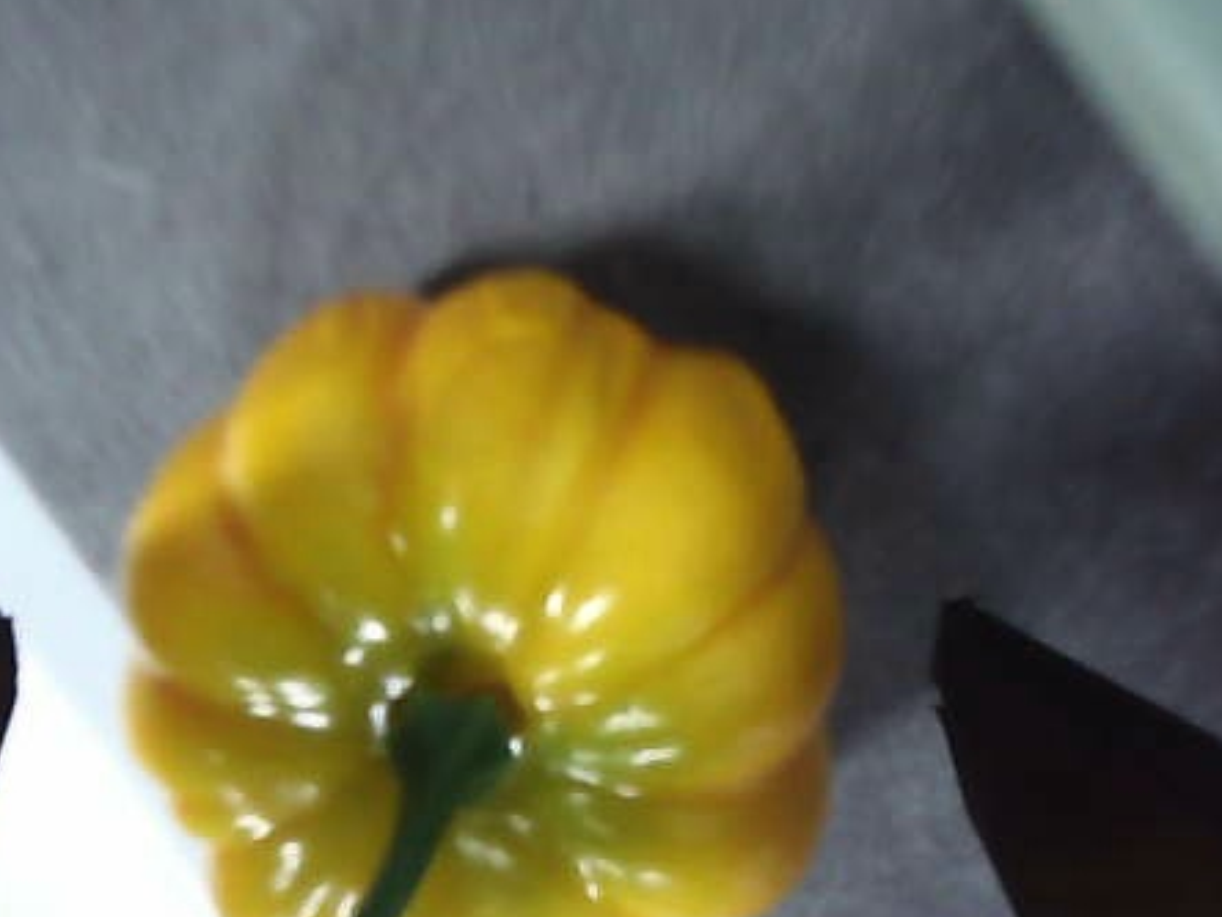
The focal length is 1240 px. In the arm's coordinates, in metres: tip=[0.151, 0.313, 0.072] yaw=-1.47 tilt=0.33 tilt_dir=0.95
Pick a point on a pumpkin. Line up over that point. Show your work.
Pumpkin: pixel (496, 643)
Where the gripper would land: (483, 647)
Offset right in the picture ≈ 0.002 m
Offset up in the picture ≈ 0.003 m
Picture right, in the arm's axes = (cos(yaw), sin(yaw)) = (cos(-1.47), sin(-1.47)) = (0.101, -0.995)
Picture up, in the arm's axes = (-sin(yaw), cos(yaw)) = (0.995, 0.101)
Move = offset right * picture right + offset up * picture up = 0.002 * (0.101, -0.995) + 0.003 * (0.995, 0.101) = (0.003, -0.002) m
New position = tip + move = (0.151, 0.313) + (0.003, -0.002) = (0.154, 0.311) m
Distance to move = sqrt(0.003^2 + (-0.002)^2) = 0.004 m
Lined up to begin with (within 0.02 m)? 0.004 < 0.02, so yes
